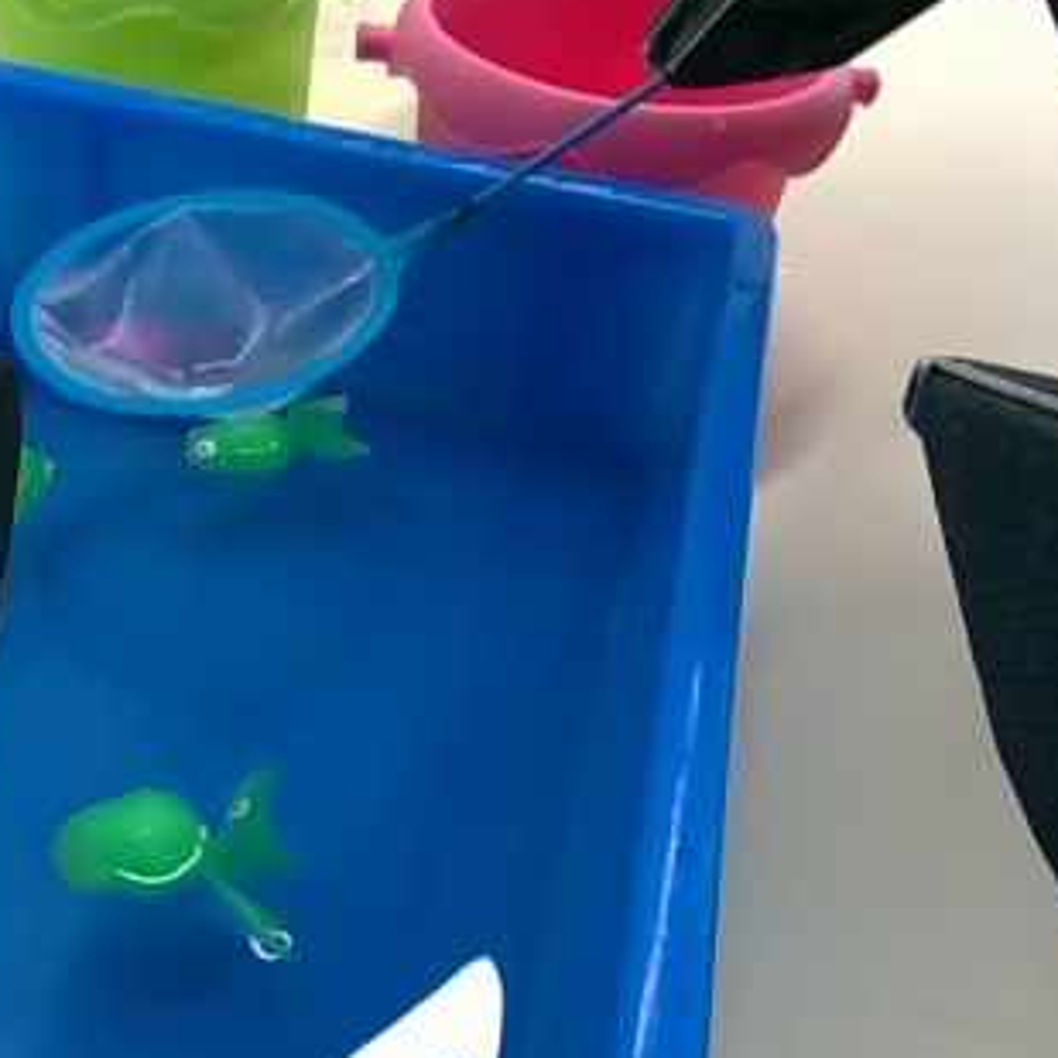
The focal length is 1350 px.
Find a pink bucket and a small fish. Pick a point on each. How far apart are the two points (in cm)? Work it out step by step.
Pink bucket: at (529, 15), depth: about 38.1 cm
Small fish: at (241, 443), depth: about 31.5 cm
Offset across the image: about 14.3 cm
Depth offset = 38.1 - 31.5 = 6.6 cm
Distance = sqrt(offset across the image^2 + depth offset^2) = sqrt(14.3^2 + 6.6^2) = 15.7 cm
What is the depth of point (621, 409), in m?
0.302
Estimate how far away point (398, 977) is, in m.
0.214
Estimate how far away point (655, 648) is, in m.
0.206
